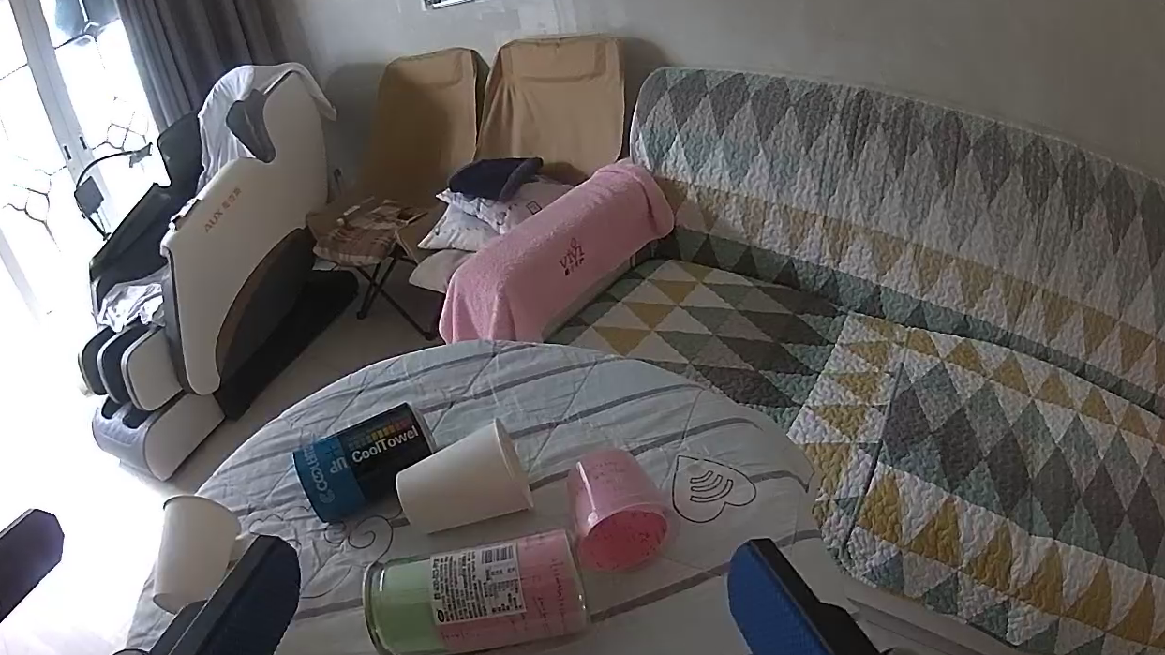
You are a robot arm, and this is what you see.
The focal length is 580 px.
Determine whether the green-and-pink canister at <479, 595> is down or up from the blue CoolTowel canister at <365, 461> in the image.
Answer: down
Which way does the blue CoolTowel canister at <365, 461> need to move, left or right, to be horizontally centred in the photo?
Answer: right
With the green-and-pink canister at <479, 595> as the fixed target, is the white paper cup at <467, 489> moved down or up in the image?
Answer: down
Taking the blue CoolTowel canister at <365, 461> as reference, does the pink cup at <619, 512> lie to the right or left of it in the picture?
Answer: right
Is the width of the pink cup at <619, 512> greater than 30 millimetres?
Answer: yes
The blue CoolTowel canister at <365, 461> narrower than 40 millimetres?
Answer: no
